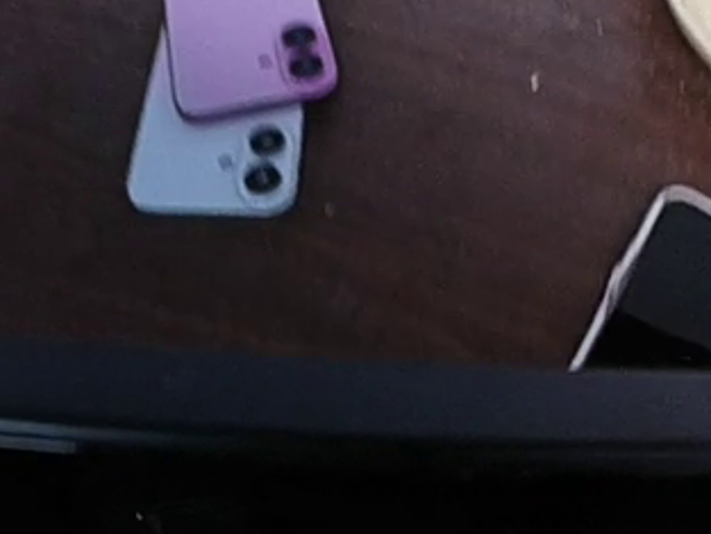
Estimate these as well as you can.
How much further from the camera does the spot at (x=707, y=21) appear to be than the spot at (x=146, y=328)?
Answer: 5.2cm
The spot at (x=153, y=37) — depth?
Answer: 35.1cm
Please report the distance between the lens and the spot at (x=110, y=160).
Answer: 32.0cm
